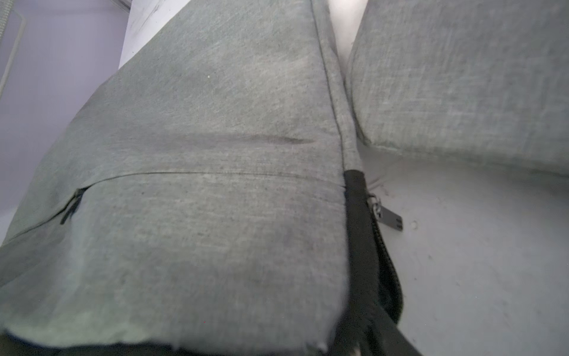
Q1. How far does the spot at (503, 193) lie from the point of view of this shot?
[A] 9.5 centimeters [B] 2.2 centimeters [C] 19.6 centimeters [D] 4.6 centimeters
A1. A

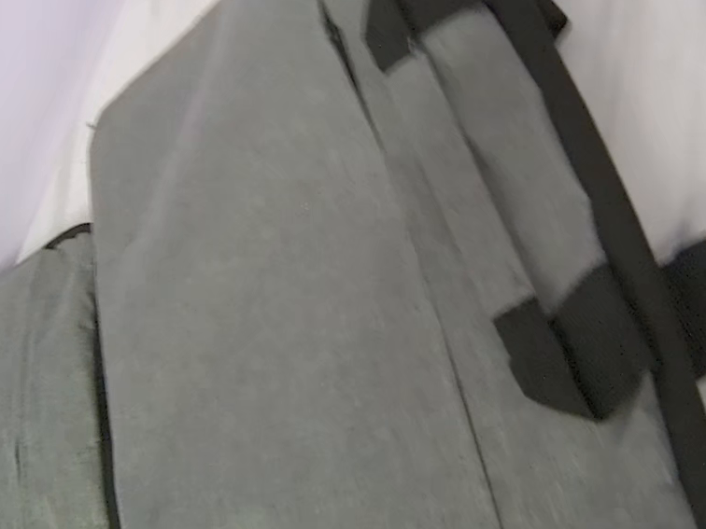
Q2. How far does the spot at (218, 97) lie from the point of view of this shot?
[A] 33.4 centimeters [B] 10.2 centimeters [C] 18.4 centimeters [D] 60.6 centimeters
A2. A

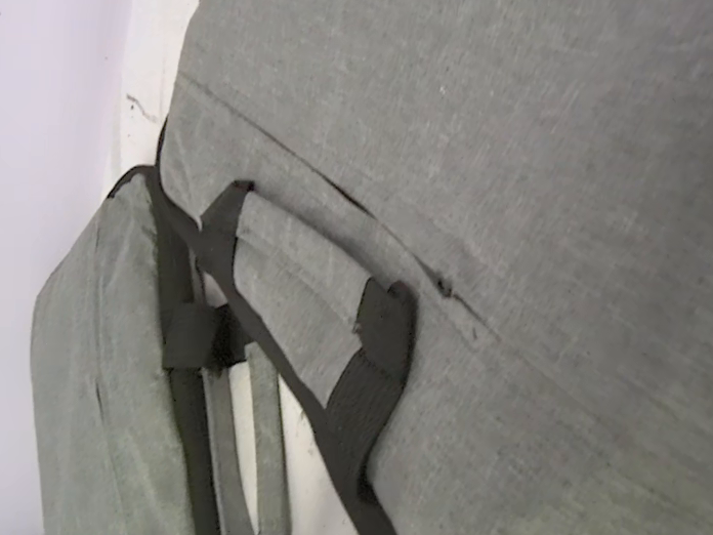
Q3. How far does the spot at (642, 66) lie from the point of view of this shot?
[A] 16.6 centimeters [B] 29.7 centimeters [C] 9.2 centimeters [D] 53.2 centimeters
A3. A

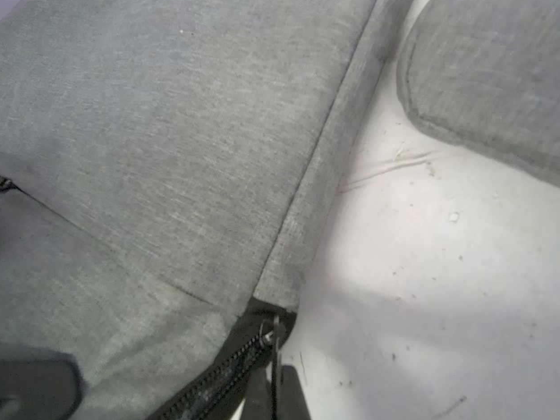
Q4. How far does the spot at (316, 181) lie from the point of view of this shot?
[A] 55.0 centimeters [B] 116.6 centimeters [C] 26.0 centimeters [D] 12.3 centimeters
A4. D

